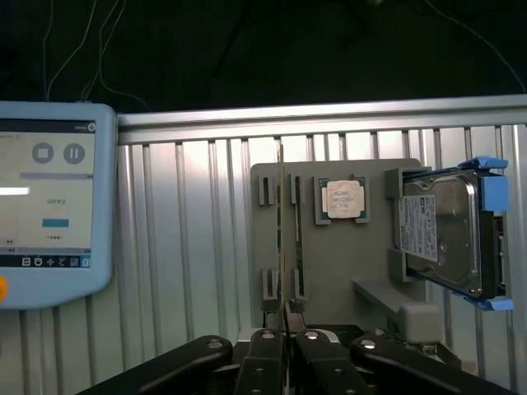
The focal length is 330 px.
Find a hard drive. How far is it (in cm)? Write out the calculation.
Location: (450, 244)
Endpoints: (452, 170), (452, 288)
Size in the image = 288 - 170 = 118 px
Real size ≈ 10.2 cm
Distance = focal length · real size / size in the image = 330 · 10.2 / 118 = 28.5 cm
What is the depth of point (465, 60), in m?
1.265
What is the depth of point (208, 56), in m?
1.224
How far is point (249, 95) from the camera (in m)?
1.219
